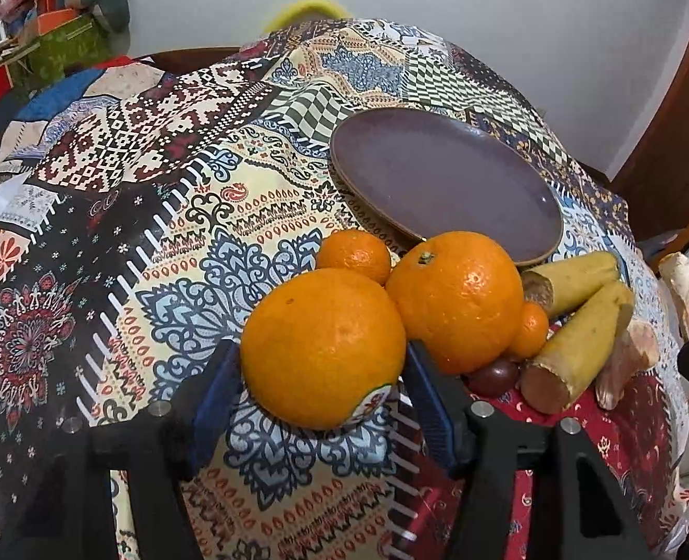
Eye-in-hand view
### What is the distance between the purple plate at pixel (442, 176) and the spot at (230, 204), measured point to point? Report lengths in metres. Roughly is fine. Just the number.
0.17

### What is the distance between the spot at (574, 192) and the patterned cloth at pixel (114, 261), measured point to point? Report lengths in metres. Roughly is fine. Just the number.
0.42

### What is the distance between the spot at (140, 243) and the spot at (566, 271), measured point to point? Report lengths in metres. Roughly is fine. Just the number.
0.24

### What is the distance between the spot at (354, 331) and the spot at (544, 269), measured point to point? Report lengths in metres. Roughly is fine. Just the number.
0.13

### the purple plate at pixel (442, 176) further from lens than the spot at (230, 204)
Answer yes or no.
Yes

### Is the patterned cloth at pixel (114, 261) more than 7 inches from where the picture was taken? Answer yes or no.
No

